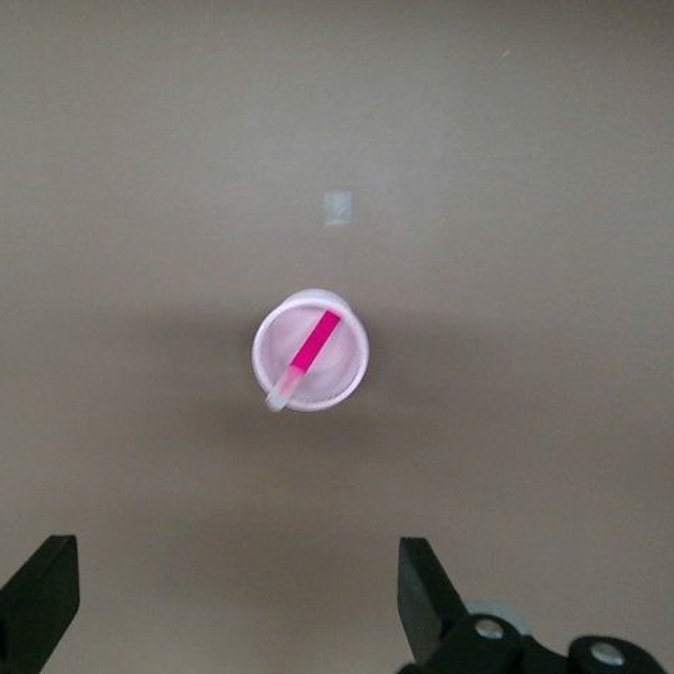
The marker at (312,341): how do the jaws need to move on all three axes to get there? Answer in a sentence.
It needs 0.042 metres right, 0.036 metres up and 0.308 metres forward.
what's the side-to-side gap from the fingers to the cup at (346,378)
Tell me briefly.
Probably 0.070 metres right.
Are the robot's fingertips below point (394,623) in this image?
No.
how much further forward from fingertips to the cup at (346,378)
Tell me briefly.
Approx. 0.300 metres.
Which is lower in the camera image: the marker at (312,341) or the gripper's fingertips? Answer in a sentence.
The gripper's fingertips are lower in the camera image.
